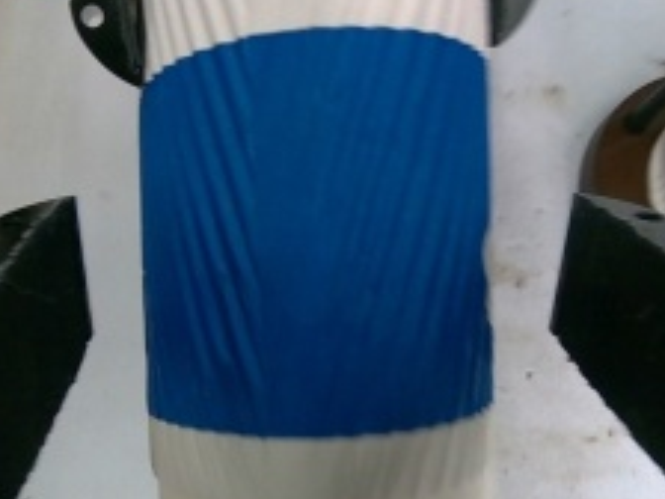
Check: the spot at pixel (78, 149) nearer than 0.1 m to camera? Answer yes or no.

No

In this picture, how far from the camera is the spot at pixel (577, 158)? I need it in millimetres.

Approximately 245 mm.

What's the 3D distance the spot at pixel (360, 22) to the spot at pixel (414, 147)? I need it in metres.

It's about 0.019 m.

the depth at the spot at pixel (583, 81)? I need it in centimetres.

Roughly 25.7 cm.

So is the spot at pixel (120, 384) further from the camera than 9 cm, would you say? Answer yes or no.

Yes

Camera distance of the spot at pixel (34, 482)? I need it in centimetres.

About 17.8 cm.

